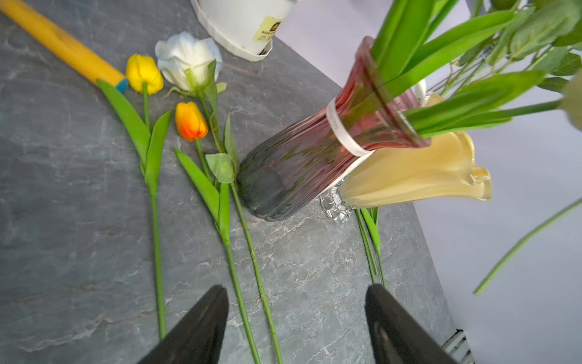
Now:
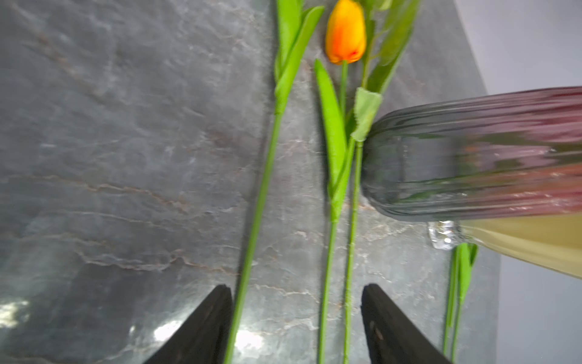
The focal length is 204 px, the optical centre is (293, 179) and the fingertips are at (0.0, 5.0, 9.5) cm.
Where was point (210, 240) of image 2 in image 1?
[125, 298]
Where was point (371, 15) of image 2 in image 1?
[207, 102]
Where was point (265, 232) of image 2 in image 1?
[172, 275]
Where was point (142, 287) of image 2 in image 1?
[77, 351]
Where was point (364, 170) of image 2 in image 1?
[244, 198]
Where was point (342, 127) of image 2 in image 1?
[209, 180]
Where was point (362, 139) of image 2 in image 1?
[232, 180]
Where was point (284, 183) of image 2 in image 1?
[177, 236]
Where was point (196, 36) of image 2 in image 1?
[72, 175]
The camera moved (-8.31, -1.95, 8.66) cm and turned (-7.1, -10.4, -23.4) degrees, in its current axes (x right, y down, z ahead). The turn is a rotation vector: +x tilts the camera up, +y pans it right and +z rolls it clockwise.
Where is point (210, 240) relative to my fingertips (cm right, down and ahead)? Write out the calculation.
In image 1: (125, 298)
Lens distortion: small
Corrected for the turn = (125, 298) rotated by (7.1, 10.4, 23.4) degrees = (162, 199)
Shift in x = 162 - 210 = -48 px
Pixels from centre = 162 - 293 = -131 px
Depth = (focal length * move right - pixels from centre * move ahead) / shift = (204 * (-8.31) - (-131) * 8.66) / (-48) = (-1695.24 - (-1134.46)) / (-48) = -560.78 / (-48) = 11.7 cm
Right of the camera ≈ -4.7 cm
Down from the camera ≈ 3.2 cm
From the fingertips = (right, down, depth) - fingertips = (-4.7, 3.2, 11.7) - (0.0, 5.0, 9.5) = (-4.7, -1.8, 2.2) cm
Would closing now pinch that exact spot? no
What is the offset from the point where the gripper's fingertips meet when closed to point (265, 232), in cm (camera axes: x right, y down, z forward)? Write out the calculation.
In image 1: (172, 275)
Lens distortion: small
Corrected for the turn = (172, 275) rotated by (7.1, 10.4, 23.4) degrees = (201, 198)
Shift in x = 201 - 265 = -64 px
Pixels from centre = 201 - 293 = -92 px
Depth = (focal length * move right - pixels from centre * move ahead) / shift = (204 * (-8.31) - (-92) * 8.66) / (-64) = (-1695.24 - (-796.72)) / (-64) = -898.52 / (-64) = 14.0 cm
Right of the camera ≈ -1.9 cm
Down from the camera ≈ 3.4 cm
From the fingertips = (right, down, depth) - fingertips = (-1.9, 3.4, 14.0) - (0.0, 5.0, 9.5) = (-1.9, -1.6, 4.5) cm
Would closing now pinch that exact spot? no
